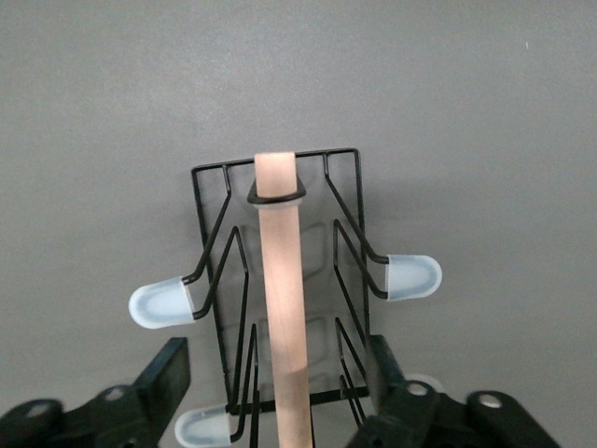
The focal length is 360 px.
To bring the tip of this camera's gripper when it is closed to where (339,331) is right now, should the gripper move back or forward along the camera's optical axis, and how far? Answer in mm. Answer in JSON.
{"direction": "forward", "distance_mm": 158}

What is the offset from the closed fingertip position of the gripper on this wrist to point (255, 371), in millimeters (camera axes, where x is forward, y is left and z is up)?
(157, 31, -66)

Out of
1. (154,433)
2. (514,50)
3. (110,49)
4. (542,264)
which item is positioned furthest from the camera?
(542,264)

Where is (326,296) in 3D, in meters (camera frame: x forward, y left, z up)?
(0.315, -0.022, -0.059)

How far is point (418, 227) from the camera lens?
30.8cm

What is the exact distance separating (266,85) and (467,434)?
251 mm

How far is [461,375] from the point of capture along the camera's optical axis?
1.132 feet

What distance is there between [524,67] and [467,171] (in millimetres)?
90

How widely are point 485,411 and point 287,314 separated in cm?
6.6

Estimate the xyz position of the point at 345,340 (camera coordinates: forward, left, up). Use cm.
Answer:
(32.6, -4.0, -10.1)

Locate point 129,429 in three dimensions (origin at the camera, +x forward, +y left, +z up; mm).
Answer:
(88, 43, -50)

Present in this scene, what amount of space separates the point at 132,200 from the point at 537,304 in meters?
0.369

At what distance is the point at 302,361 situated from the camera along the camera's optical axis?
13.5 centimetres

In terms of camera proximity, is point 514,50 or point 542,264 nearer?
point 514,50

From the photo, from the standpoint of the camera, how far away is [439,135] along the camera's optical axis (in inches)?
11.49

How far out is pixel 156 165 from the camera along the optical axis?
0.917ft

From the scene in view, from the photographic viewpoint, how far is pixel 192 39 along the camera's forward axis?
0.262 metres

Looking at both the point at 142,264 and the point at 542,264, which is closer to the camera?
the point at 142,264

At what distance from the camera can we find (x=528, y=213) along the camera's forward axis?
313 millimetres

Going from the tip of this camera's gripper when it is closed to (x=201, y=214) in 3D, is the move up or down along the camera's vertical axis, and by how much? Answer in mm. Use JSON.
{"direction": "up", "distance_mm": 73}

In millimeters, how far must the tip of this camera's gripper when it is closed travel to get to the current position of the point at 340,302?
160

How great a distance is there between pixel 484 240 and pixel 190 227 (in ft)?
0.825

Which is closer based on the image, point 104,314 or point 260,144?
point 260,144

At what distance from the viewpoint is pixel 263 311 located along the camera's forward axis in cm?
31.4

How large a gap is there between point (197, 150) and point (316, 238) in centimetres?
11.8

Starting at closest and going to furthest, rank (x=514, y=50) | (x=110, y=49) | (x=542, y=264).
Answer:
(x=110, y=49)
(x=514, y=50)
(x=542, y=264)

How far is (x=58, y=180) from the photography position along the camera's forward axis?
0.276 metres
